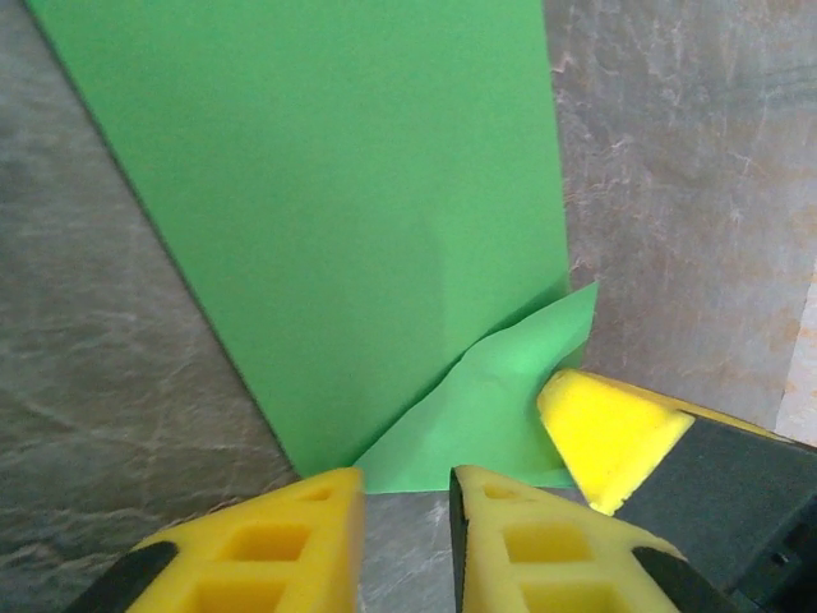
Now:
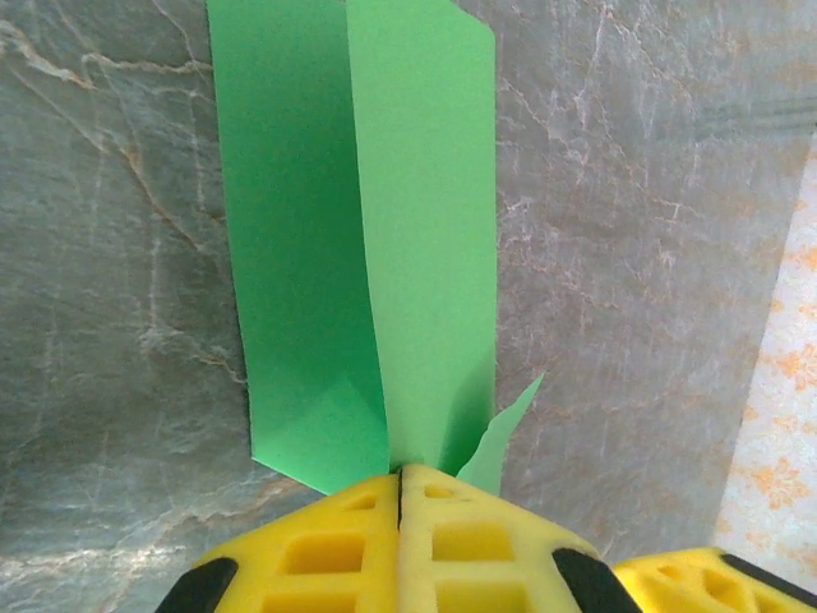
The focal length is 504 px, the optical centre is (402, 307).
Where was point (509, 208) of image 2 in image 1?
[614, 146]
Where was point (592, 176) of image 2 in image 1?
[682, 120]
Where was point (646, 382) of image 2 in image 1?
[713, 346]
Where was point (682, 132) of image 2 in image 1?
[755, 80]
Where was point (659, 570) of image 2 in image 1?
moved
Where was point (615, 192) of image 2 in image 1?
[699, 139]
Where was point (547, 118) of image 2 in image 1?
[648, 49]
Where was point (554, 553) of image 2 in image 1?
on the gripper
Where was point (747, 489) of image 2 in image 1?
hidden
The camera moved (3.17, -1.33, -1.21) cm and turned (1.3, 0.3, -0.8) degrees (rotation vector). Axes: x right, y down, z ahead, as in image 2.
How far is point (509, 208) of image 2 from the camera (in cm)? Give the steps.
In image 1: (614, 146)
Lens distortion: small
Without the rotation = (614, 146) rotated by (-1.3, -0.3, 0.8) degrees = (612, 162)
Parallax in x = 612 - 509 = 103 px
Pixels from centre = 612 - 402 = 210 px
Depth = (focal length * move right - pixels from centre * move ahead) / parallax = (504 * 3.17 - 210 * (-1.21)) / 103 = (1597.68 - (-254.1)) / 103 = 1851.78 / 103 = 18.0 cm
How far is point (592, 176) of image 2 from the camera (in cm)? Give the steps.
In image 1: (682, 120)
Lens distortion: small
Without the rotation = (682, 120) rotated by (-1.3, -0.3, 0.8) degrees = (679, 137)
Parallax in x = 679 - 592 = 87 px
Pixels from centre = 679 - 402 = 277 px
Depth = (focal length * move right - pixels from centre * move ahead) / parallax = (504 * 3.17 - 277 * (-1.21)) / 87 = (1597.68 - (-335.17)) / 87 = 1932.85 / 87 = 22.2 cm
